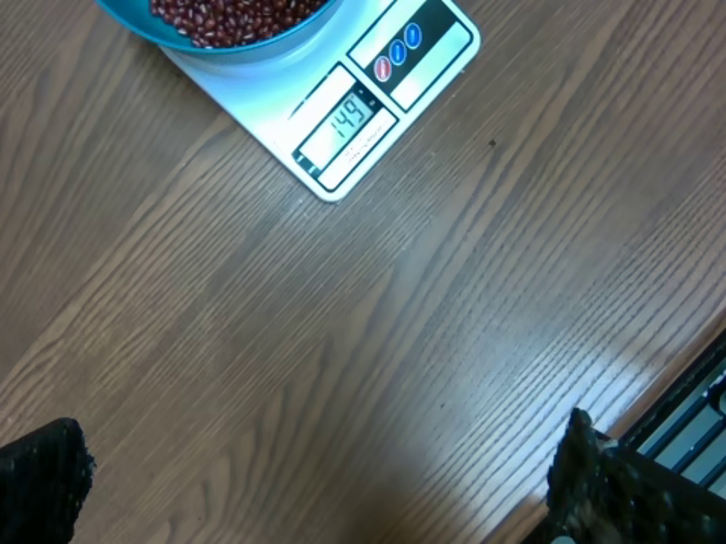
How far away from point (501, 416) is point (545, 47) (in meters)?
0.262

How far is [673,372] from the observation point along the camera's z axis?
363 millimetres

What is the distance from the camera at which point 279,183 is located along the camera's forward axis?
0.347 m

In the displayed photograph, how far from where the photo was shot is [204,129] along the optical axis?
0.343 meters

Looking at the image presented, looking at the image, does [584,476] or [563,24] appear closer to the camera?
[584,476]

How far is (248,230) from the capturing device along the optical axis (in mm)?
348

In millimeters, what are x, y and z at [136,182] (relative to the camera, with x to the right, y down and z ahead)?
(-163, -65, 343)

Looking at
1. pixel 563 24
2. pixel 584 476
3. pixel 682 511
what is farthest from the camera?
pixel 563 24

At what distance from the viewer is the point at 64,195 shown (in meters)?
0.342

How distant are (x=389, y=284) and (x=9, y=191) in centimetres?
28.6

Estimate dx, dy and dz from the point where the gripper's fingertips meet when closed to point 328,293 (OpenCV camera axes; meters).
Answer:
(-0.017, -0.018, 0.257)

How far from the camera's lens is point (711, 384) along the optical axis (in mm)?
356

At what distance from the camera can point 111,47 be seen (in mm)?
338

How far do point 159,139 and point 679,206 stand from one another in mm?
370

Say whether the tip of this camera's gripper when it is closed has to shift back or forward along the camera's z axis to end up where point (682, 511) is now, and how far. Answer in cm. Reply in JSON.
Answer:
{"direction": "back", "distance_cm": 2.9}

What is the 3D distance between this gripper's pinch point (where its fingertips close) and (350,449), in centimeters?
28.0

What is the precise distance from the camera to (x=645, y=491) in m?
0.073

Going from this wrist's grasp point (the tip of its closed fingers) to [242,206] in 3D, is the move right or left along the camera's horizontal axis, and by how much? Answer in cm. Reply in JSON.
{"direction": "left", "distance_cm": 7.9}

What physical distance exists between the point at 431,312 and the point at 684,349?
181mm

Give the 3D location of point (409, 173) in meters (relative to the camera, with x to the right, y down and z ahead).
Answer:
(0.032, -0.070, 0.350)

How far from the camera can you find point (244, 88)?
12.65 inches

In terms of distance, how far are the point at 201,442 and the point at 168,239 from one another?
0.151 meters

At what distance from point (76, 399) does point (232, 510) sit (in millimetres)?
142

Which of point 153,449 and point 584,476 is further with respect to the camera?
point 153,449

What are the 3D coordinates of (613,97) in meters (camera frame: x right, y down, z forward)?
(0.173, -0.121, 0.352)

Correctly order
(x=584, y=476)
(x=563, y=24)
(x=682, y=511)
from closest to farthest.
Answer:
(x=682, y=511) → (x=584, y=476) → (x=563, y=24)

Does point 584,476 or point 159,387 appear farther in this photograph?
point 159,387
